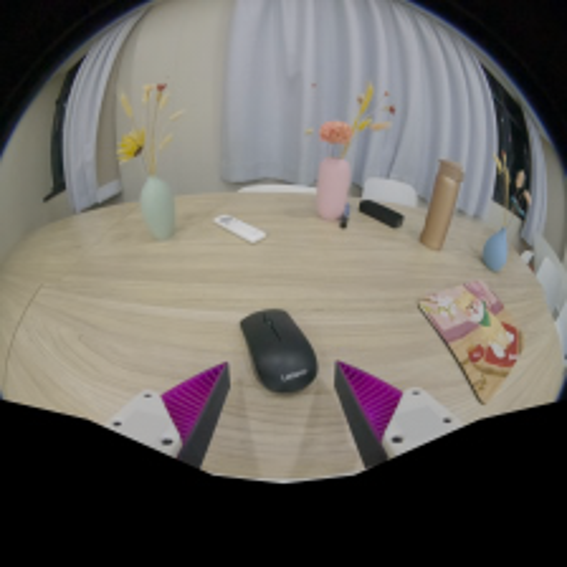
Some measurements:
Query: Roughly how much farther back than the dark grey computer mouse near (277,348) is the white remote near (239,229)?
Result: 0.232 meters
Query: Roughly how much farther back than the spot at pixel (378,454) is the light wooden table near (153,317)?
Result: 0.193 meters
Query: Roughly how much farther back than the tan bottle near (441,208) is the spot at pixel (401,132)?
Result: 0.429 meters
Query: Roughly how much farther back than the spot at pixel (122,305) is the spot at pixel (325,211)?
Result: 0.220 meters
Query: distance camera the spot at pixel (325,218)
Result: 0.500 meters
